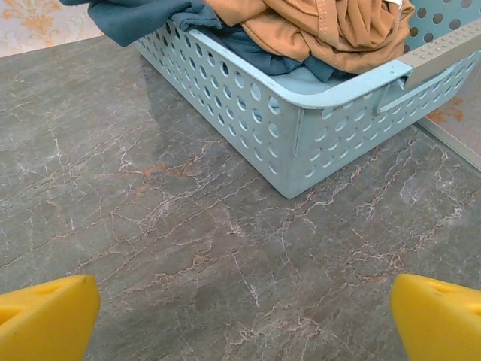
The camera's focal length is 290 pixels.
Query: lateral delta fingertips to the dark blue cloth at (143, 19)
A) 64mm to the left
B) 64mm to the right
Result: A
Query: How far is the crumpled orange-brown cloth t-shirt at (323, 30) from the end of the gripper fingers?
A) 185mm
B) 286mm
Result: A
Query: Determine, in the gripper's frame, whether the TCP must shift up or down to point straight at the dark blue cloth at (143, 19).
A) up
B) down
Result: A
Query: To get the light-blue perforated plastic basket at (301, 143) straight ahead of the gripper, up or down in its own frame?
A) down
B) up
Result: B
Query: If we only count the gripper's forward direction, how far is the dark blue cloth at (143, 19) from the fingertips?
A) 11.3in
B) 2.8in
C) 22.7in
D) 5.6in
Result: D
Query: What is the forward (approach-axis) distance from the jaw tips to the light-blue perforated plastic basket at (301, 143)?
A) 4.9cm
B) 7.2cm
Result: B
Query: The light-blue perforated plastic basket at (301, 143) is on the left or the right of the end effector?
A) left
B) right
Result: B
